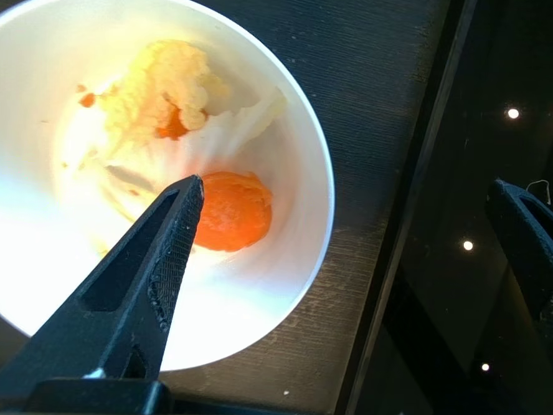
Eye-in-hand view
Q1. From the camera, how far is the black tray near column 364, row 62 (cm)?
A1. The black tray near column 364, row 62 sits about 14.7 centimetres away.

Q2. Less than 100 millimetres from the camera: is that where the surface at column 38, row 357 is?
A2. Yep

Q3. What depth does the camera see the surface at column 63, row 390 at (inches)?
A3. About 2.5 inches from the camera.

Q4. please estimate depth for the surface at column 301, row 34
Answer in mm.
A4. The surface at column 301, row 34 sits about 146 millimetres away.

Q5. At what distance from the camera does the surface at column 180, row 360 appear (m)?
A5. About 0.141 metres.

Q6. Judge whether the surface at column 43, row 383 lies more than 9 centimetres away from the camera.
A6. Nope

